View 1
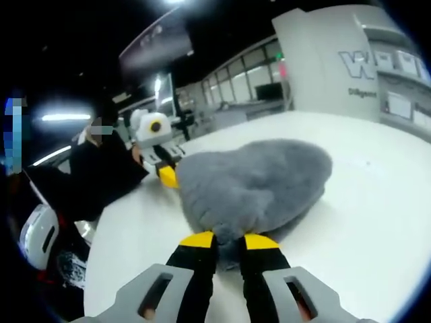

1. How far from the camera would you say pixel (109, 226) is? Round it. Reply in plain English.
Pixel (109, 226) appears at a camera distance of 22 cm.
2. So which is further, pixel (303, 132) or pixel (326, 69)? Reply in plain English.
Comparing how far pixel (303, 132) and pixel (326, 69) are from the camera, the farther is pixel (326, 69).
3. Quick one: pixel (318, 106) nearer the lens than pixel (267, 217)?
no
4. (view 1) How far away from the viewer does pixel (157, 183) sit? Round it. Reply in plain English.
The z-distance from the camera to pixel (157, 183) is 36 cm.
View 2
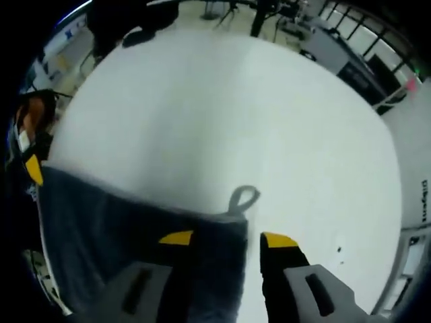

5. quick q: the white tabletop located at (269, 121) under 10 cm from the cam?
no
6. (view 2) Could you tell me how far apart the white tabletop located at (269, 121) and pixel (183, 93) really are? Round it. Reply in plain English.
From the white tabletop located at (269, 121) to pixel (183, 93) it is 12 cm.
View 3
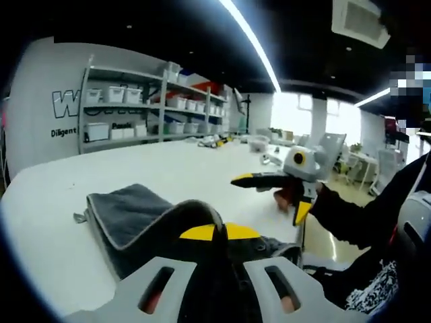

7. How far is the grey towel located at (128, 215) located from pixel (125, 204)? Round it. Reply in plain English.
The 3D distance between the grey towel located at (128, 215) and pixel (125, 204) comes to 4 cm.
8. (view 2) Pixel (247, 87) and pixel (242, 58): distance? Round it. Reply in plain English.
distance from pixel (247, 87) to pixel (242, 58) is roughly 9 cm
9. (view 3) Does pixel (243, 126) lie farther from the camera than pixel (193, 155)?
yes
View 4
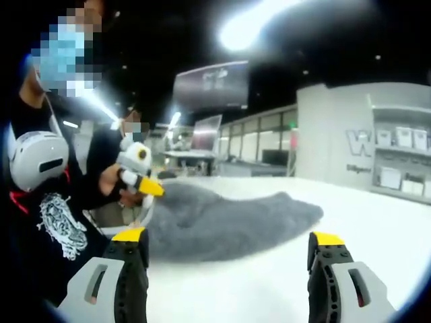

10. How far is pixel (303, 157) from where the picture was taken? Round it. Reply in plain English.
From the look of it, pixel (303, 157) is 263 cm from the camera.
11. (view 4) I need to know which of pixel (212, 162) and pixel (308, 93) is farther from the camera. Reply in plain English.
Between pixel (308, 93) and pixel (212, 162), the one that lies farther from the camera is pixel (308, 93).
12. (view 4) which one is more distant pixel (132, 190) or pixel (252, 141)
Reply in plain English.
Between pixel (132, 190) and pixel (252, 141), the one lying at greater depth is pixel (252, 141).
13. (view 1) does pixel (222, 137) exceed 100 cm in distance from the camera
no
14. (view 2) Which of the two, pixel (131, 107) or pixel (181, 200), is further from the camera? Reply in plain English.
Comparing how far pixel (131, 107) and pixel (181, 200) are from the camera, the farther is pixel (131, 107).
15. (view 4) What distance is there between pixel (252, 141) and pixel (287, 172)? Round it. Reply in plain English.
Between pixel (252, 141) and pixel (287, 172), the distance is 236 cm.
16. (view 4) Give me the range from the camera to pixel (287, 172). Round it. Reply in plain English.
The depth at pixel (287, 172) is 281 cm.
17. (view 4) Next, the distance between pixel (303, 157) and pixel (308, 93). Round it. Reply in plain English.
A straight line from pixel (303, 157) to pixel (308, 93) would be 146 cm long.
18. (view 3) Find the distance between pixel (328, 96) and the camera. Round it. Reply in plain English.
Pixel (328, 96) appears at a camera distance of 390 cm.
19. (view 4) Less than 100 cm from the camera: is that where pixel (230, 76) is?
yes
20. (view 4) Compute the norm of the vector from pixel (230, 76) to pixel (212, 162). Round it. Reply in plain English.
The estimated distance from pixel (212, 162) to pixel (230, 76) is 62 cm.
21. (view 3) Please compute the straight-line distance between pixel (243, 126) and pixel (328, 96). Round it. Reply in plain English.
Pixel (243, 126) and pixel (328, 96) sit about 469 cm from each other.
